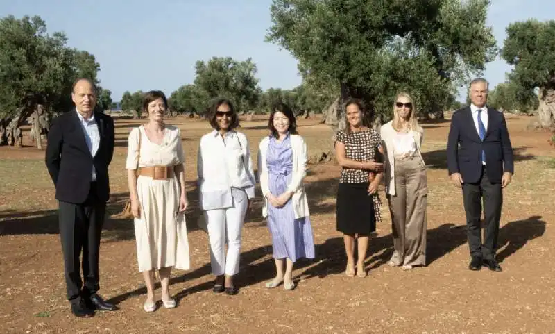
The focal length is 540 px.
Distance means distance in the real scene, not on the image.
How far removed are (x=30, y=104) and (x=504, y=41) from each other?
27.7 meters

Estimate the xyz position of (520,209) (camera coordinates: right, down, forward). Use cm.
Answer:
(456, 79, 1009)

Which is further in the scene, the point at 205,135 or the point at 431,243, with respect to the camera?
the point at 431,243

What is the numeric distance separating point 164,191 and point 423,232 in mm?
3109

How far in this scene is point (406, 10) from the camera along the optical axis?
1488cm

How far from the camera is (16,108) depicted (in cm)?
2520

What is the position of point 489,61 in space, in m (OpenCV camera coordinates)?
(6.27, -3.12, 15.94)

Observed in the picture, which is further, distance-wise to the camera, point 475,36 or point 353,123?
point 475,36

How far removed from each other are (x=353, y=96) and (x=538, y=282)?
1077cm

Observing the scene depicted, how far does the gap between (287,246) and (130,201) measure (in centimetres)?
166

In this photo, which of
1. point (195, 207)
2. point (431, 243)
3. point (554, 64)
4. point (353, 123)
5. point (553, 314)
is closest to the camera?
point (553, 314)

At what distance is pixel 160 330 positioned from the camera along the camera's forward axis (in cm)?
457

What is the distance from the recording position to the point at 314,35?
1477 centimetres

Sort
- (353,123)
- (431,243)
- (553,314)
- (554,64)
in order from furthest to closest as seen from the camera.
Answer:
(554,64)
(431,243)
(353,123)
(553,314)

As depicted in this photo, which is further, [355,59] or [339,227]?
[355,59]

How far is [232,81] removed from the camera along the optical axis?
56.2m

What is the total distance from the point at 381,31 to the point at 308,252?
10848 millimetres

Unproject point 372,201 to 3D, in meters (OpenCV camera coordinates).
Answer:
(1.06, 0.38, 5.96)

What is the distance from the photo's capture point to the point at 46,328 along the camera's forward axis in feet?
15.2

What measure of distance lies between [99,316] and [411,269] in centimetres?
348

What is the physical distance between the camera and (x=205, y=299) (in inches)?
211

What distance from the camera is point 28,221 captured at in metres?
9.70

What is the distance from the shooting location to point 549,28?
1230 inches
